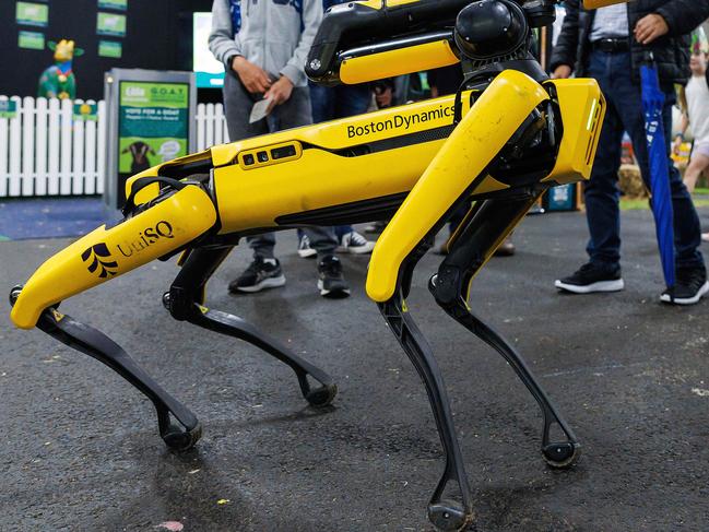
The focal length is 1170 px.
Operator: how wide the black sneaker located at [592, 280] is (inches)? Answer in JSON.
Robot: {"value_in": 4.7}
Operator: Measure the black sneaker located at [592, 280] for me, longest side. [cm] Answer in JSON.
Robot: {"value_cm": 28.5}
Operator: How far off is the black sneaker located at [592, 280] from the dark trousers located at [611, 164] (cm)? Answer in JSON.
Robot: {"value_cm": 49.3}
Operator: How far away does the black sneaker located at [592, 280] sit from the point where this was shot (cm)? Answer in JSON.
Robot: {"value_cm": 489.0}
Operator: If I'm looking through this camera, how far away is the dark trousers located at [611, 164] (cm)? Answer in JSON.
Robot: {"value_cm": 476.5}
